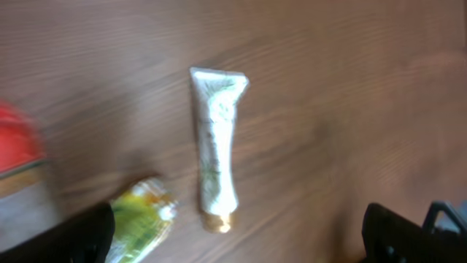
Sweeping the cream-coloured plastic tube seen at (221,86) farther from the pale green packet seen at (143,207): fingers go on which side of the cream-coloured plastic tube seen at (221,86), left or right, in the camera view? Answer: Left.
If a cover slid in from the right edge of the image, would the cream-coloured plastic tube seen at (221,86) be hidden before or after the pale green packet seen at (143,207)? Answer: Before.
